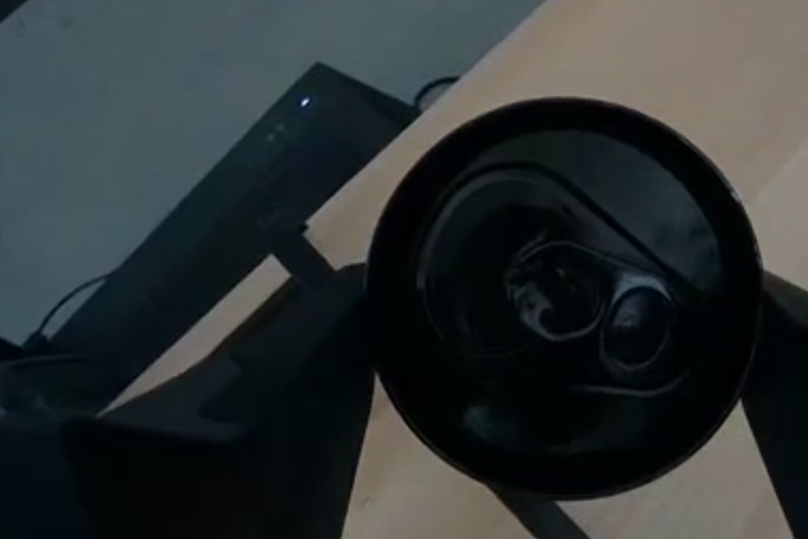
Q: Give the straight-line distance between the held can at [565, 298] and the tool tip.
[A] 0.5 inches
[B] 1.0 inches
A: A
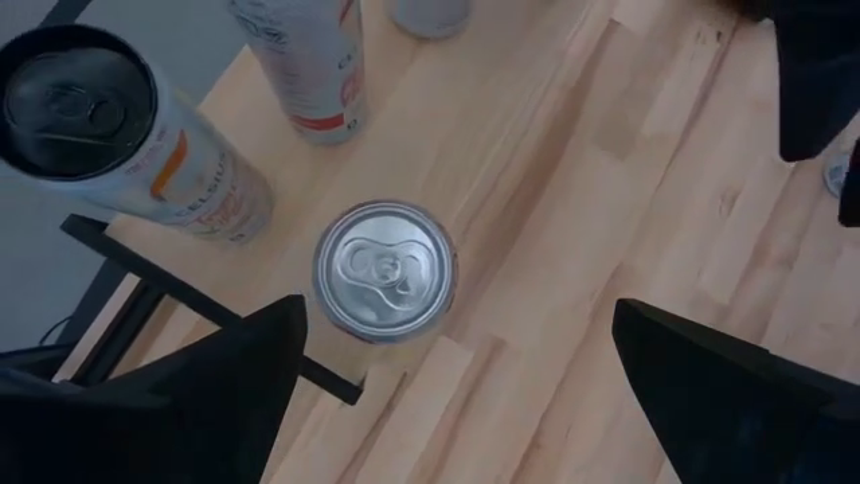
Q: Give the straight-line distance between the silver canned beverage at [386, 269] and the tool tip.
[A] 2.9 inches
[B] 0.8 inches
[C] 1.6 inches
A: A
